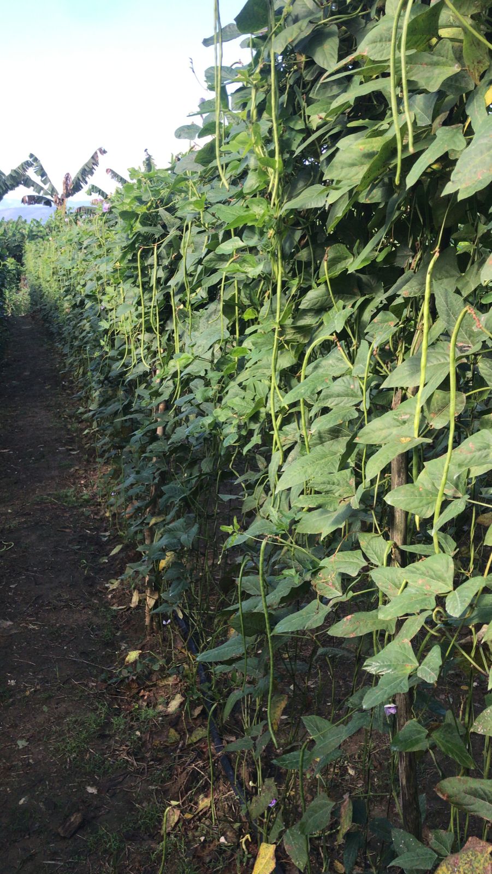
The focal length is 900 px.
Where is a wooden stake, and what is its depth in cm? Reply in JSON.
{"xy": [404, 697], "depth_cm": 151.3}
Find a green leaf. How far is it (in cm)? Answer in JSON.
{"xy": [312, 464], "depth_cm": 150.2}
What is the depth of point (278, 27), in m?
1.499
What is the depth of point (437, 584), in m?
1.205
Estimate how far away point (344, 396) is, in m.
1.474
